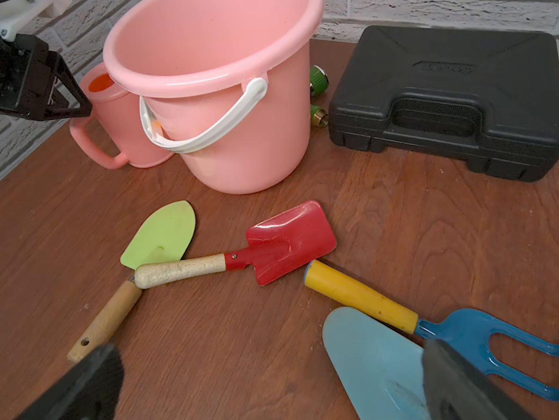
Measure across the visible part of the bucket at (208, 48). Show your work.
Real span ≈ 18.7 cm
Edges: (105, 62), (308, 84)
Span in the image = √((308 - 105)² + (84 - 62)²) = 204 px
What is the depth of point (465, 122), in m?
0.346
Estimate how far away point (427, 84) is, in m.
0.364
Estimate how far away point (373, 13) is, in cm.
54.9
